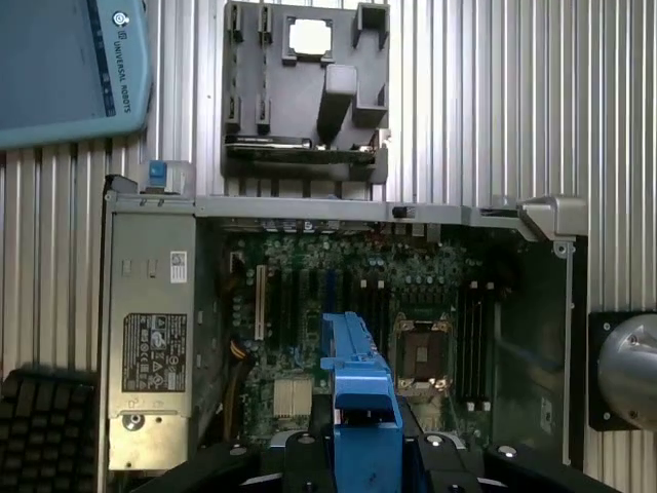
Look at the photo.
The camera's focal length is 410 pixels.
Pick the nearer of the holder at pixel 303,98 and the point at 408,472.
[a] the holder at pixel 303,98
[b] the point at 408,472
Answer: b
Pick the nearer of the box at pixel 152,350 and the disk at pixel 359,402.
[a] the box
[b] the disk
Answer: b
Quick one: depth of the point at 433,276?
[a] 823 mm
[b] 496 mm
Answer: b
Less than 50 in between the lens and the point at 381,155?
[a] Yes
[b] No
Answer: a
